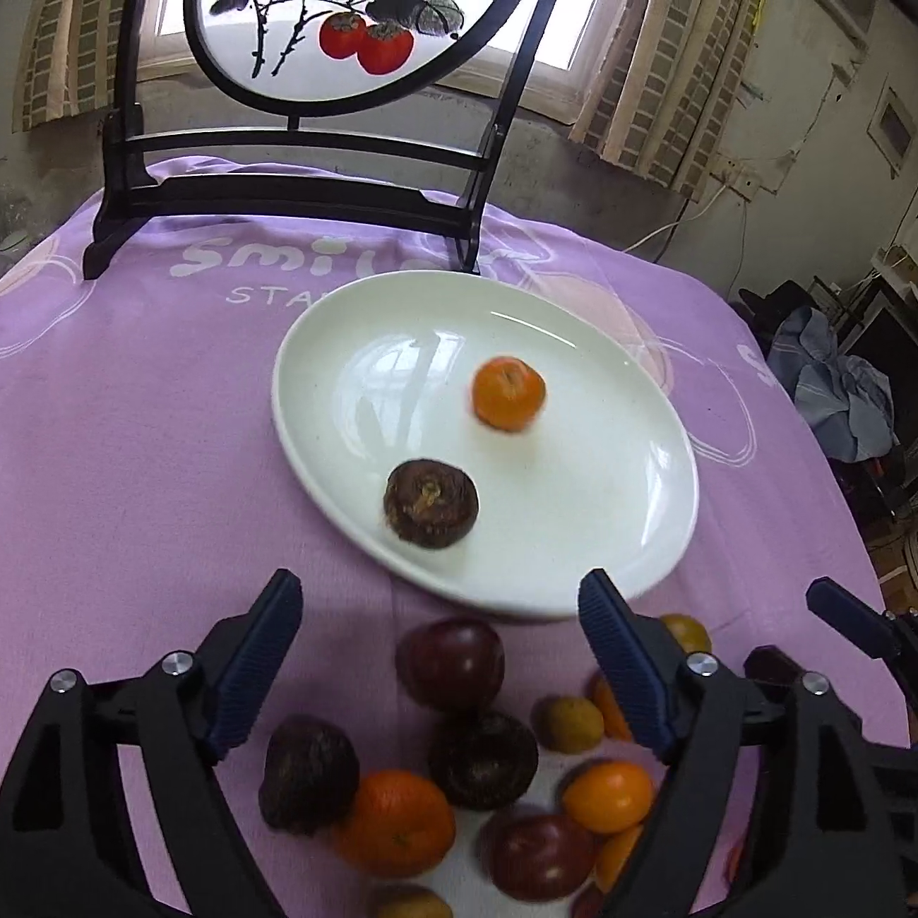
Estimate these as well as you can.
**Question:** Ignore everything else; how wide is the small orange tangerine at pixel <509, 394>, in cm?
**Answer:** 4.2

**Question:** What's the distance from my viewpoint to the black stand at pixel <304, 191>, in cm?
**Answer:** 31.7

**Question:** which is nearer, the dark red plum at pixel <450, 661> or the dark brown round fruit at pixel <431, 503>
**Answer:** dark red plum

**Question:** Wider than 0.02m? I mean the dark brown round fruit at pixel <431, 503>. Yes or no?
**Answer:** Yes

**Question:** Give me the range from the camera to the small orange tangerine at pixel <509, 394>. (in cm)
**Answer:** 23.9

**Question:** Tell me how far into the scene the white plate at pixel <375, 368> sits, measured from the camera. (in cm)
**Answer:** 25.7

